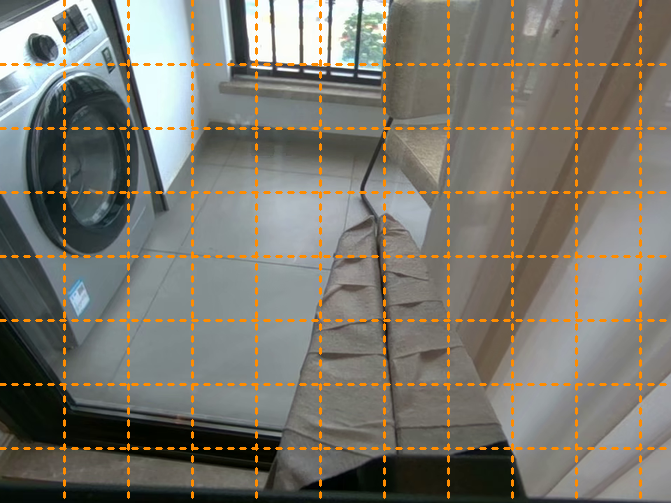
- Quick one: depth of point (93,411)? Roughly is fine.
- 3 feet
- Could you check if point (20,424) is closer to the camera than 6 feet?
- yep
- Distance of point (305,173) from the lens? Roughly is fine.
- 6 feet
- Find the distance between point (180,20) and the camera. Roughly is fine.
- 5 feet
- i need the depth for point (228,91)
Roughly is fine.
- 6 feet
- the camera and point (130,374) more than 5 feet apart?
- nope
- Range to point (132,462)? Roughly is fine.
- 3 feet
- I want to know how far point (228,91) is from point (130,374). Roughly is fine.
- 4 feet
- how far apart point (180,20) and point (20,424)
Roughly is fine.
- 5 feet
